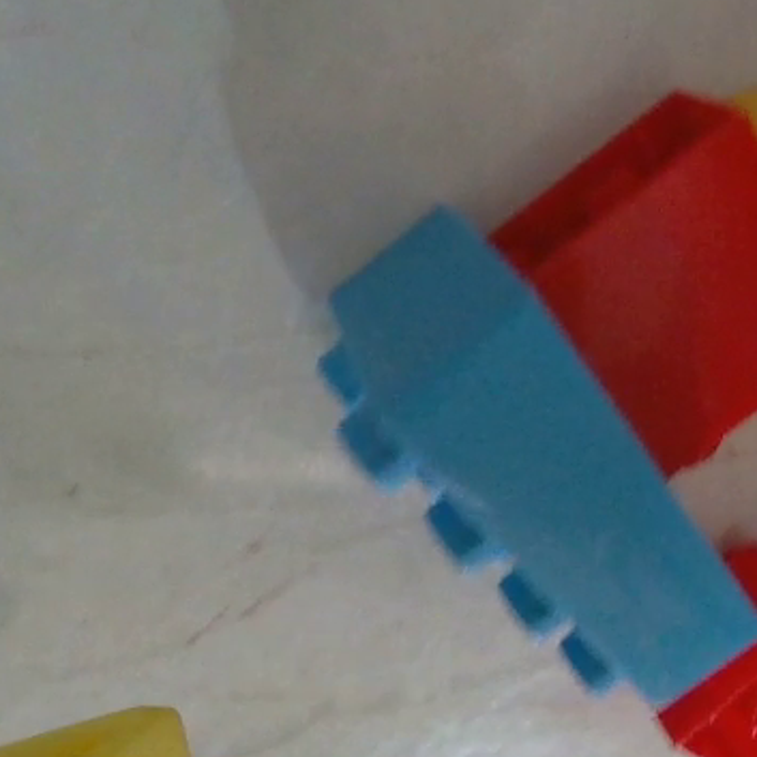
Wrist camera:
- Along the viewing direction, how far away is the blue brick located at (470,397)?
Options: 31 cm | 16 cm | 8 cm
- 8 cm
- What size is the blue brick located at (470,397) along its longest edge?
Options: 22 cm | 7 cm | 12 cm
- 7 cm
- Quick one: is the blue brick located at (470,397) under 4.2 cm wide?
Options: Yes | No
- Yes
